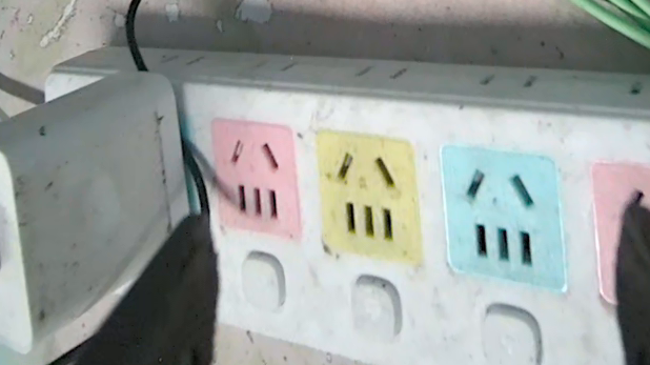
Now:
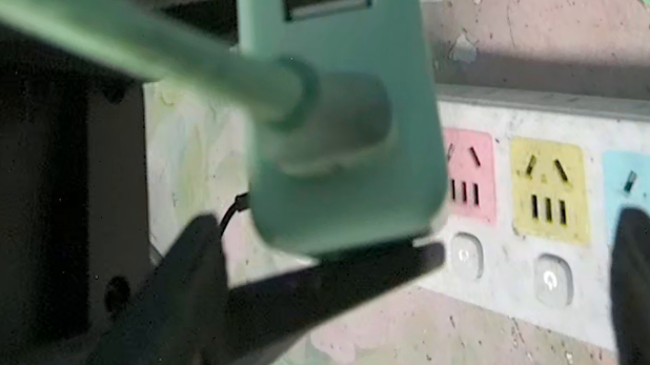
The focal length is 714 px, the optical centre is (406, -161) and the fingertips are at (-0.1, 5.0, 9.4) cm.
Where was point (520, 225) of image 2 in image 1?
[332, 241]
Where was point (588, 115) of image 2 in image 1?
[421, 100]
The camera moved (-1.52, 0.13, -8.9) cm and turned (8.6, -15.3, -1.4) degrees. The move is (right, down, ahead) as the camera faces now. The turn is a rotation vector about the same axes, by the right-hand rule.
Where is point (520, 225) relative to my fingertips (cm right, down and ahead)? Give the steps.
Match in image 1: (332, 241)
Lens distortion: small
Without the rotation = (332, 241) rotated by (-8.6, 15.3, 1.4) degrees = (514, 400)
Shift in y = 400 - 225 = 175 px
Pixels from centre = 400 - (-161) = 561 px
Depth = (focal length · move down - pixels from centre · move ahead) / shift = (714 · 0.13 - 561 · (-8.9)) / 175 = (92.82 - (-4992.9)) / 175 = 5085.72 / 175 = 29.1 cm
Right of the camera ≈ 4.6 cm
Down from the camera ≈ 14.7 cm
Offset = (right, down, depth) - fingertips = (4.6, 14.7, 29.1) - (-0.1, 5.0, 9.4) = (4.7, 9.7, 19.7) cm
Would the fingertips close on that exact spot? no
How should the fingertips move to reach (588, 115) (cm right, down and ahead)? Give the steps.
Match in image 1: (421, 100)
Lens distortion: small
Without the rotation = (421, 100) rotated by (-8.6, 15.3, 1.4) degrees = (618, 248)
Shift in y = 248 - 115 = 133 px
Pixels from centre = 248 - (-161) = 409 px
Depth = (focal length · move down - pixels from centre · move ahead) / shift = (714 · 0.13 - 409 · (-8.9)) / 133 = (92.82 - (-3640.1)) / 133 = 3732.92 / 133 = 28.1 cm
Right of the camera ≈ 7.1 cm
Down from the camera ≈ 10.1 cm
Offset = (right, down, depth) - fingertips = (7.1, 10.1, 28.1) - (-0.1, 5.0, 9.4) = (7.2, 5.1, 18.7) cm
Would the fingertips close on that exact spot? no
